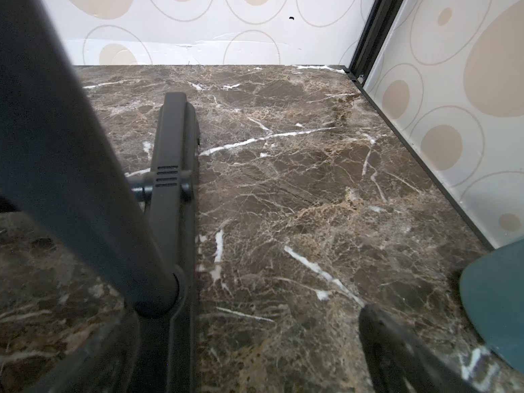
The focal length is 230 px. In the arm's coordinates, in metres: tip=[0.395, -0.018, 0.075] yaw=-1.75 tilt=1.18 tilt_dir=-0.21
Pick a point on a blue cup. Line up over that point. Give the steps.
Blue cup: at (516, 287)
Where the gripper would land: (243, 345)
Error right in the picture: about 0.158 m
Error up in the picture: about 0.024 m
Picture right, in the arm's axes = (cos(yaw), sin(yaw)) = (cos(-1.75), sin(-1.75)) = (-0.178, -0.984)
Picture up, in the arm's axes = (-sin(yaw), cos(yaw)) = (0.984, -0.178)
Move = error right * picture right + error up * picture up = 0.158 * (-0.178, -0.984) + 0.024 * (0.984, -0.178) = (-0.005, -0.160) m
Goal = tip + move = (0.395, -0.018) + (-0.005, -0.160) = (0.390, -0.178) m
Distance to move = sqrt((-0.005)^2 + (-0.160)^2) = 0.160 m
Lined up before the move (within 0.02 m)? 0.160 >= 0.02, so no
